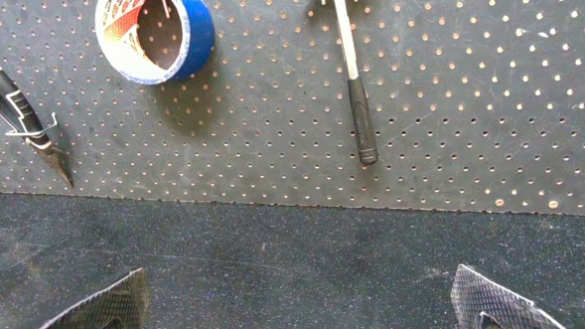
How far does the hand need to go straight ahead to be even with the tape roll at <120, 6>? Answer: Approximately 10.1 in.
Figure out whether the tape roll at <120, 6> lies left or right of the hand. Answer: Left.
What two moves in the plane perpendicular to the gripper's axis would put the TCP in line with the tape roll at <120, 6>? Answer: Left 6.7 in / up 2.6 in.
